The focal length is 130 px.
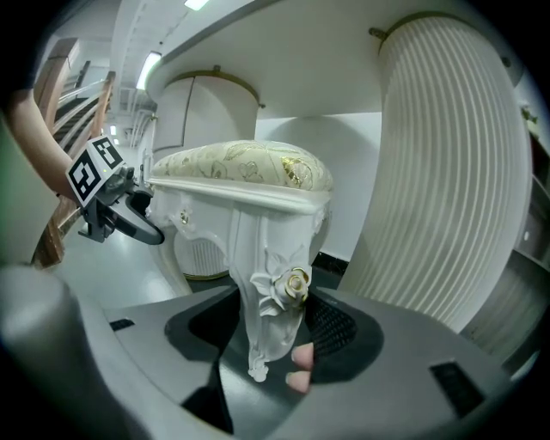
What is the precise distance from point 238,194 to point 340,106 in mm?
578

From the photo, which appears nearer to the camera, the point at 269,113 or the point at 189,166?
the point at 189,166

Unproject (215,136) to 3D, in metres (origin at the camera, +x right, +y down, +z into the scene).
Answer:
(-0.172, -0.241, 0.311)

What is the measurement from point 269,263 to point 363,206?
21.33 inches

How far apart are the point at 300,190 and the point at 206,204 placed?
0.079 m

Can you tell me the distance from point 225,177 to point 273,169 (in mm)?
40

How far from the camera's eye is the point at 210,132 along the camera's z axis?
30.1 cm

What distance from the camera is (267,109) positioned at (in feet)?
1.562

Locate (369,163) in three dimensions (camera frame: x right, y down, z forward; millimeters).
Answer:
(377, -232, 434)

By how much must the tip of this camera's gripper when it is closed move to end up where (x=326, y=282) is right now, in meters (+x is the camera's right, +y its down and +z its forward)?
(0.242, 0.235, 0.446)

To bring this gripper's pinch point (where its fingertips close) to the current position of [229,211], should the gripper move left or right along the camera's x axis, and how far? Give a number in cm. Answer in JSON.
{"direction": "left", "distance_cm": 2.9}

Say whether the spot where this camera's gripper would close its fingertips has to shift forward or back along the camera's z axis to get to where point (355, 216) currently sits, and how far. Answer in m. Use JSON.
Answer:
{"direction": "forward", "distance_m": 0.398}

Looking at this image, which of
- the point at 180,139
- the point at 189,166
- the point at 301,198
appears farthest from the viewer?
the point at 180,139

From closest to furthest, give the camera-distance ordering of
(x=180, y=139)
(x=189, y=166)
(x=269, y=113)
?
(x=189, y=166) < (x=180, y=139) < (x=269, y=113)

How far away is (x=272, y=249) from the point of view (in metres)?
0.086

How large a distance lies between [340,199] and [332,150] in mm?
221

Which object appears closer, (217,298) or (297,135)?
(217,298)

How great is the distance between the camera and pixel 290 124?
55.6cm

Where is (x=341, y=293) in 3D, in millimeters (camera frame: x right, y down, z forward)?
(48, 53, 82)

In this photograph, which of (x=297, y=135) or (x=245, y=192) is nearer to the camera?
(x=245, y=192)

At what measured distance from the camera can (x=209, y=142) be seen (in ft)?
1.016

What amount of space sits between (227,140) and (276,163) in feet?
1.184

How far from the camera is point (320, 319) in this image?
77mm

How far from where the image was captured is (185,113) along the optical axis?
25.1 centimetres

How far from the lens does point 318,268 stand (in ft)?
2.140

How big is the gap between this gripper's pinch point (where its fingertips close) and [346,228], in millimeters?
542

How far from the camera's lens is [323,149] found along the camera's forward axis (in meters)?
0.522
